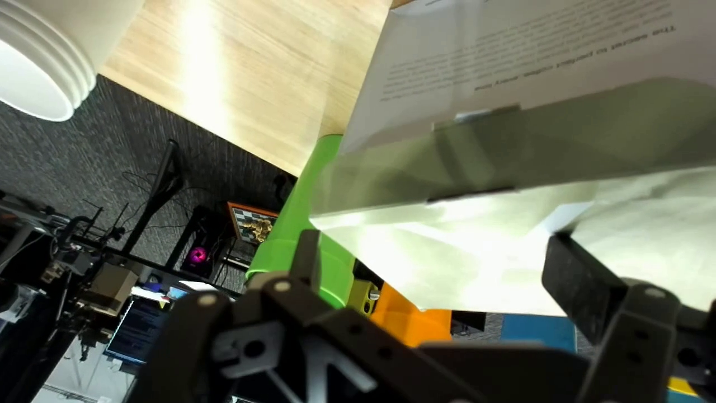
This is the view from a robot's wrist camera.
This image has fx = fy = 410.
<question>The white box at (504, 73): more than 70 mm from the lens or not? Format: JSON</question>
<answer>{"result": true}</answer>
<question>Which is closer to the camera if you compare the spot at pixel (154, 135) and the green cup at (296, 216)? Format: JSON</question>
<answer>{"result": "green cup at (296, 216)"}</answer>
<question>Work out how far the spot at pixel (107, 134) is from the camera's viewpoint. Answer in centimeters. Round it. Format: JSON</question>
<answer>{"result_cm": 244}</answer>
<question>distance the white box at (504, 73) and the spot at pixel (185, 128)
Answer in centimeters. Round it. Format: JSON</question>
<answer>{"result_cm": 227}</answer>
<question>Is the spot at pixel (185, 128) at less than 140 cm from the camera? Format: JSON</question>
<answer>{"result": false}</answer>
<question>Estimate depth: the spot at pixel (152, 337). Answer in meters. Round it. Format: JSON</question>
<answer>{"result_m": 2.18}</answer>
